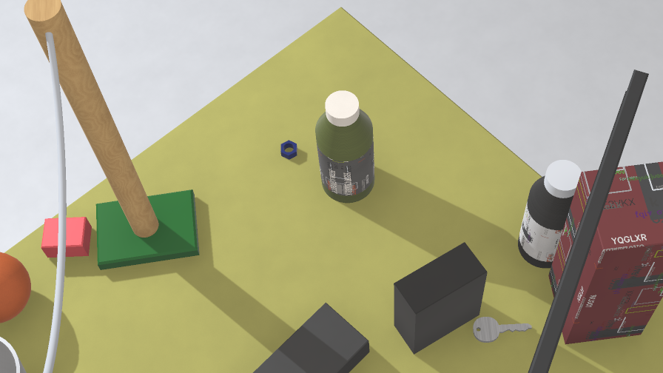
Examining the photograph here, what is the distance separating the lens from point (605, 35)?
2.00 m

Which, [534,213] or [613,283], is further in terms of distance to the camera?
[534,213]

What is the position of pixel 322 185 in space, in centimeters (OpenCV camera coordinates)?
(-0.9, -0.1, 100.3)

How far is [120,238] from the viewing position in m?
0.97

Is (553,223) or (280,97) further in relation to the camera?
(280,97)

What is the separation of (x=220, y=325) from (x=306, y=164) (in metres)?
0.19

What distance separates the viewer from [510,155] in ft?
3.31

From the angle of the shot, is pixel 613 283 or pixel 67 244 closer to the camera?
pixel 613 283

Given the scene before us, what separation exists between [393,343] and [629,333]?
0.21 metres

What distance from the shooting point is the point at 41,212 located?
6.134 ft

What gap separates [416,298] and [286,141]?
26.0 centimetres

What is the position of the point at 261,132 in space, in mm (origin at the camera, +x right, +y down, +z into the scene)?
(-72, -55, 1039)

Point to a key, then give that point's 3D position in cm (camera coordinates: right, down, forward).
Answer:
(494, 328), at (14.8, 13.0, 91.6)

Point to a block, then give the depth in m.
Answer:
(74,237), 0.964 m

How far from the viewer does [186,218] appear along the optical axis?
0.98 meters

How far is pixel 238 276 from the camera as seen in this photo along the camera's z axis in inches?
37.79

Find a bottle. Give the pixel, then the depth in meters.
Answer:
(547, 213), 0.864 meters

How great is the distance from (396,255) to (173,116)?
108.3 centimetres

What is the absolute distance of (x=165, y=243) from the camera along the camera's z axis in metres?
0.96

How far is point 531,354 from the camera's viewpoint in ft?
2.97
